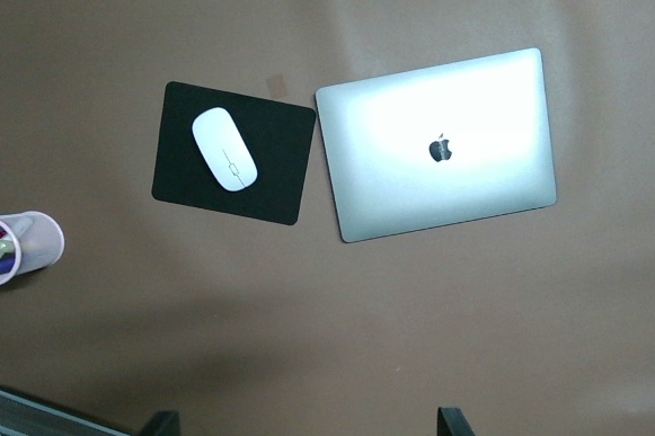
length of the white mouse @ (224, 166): 11.1cm.
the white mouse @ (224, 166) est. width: 5.5cm.
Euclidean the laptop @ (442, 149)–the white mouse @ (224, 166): 29.4cm.
